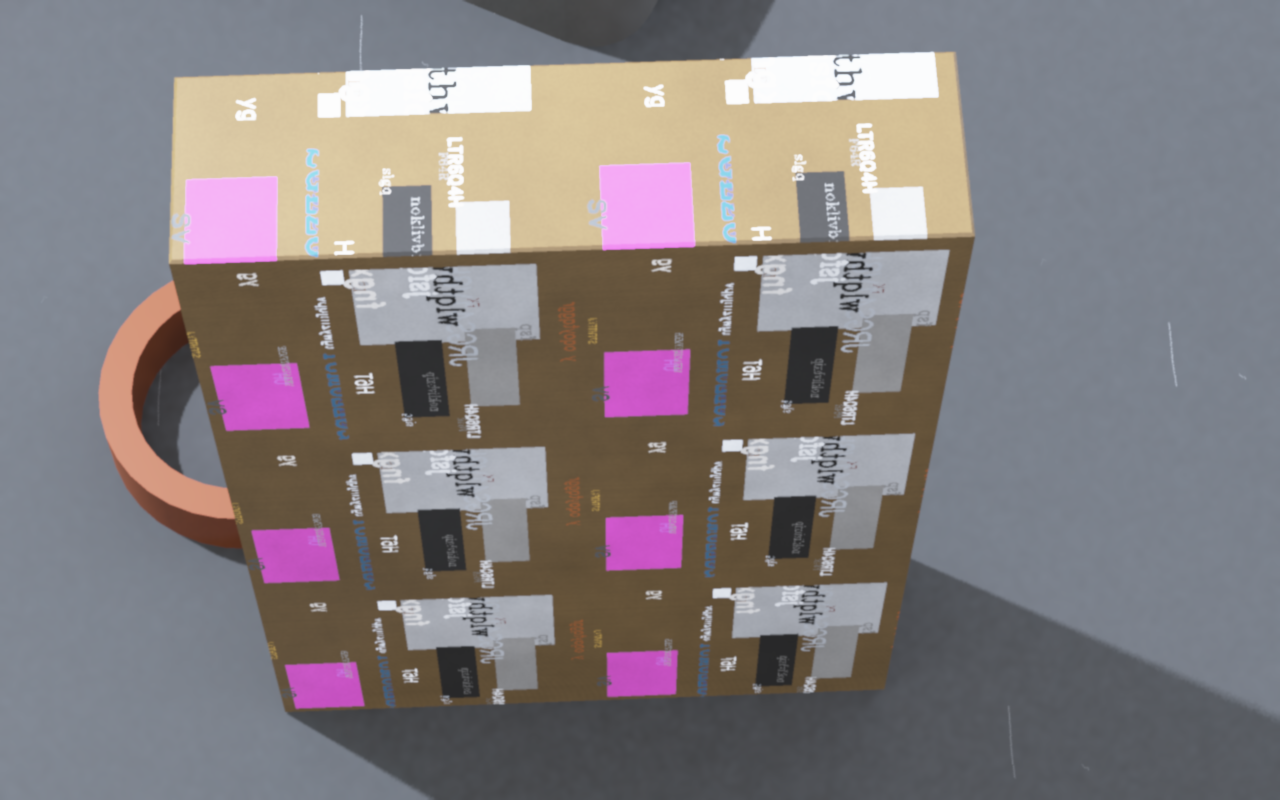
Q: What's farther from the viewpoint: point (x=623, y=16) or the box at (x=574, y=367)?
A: point (x=623, y=16)
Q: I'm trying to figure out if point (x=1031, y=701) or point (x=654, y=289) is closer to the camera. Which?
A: point (x=654, y=289)
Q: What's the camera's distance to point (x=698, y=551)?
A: roughly 93.2 cm
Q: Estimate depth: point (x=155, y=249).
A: roughly 111.2 cm
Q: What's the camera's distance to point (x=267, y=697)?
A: roughly 103.5 cm
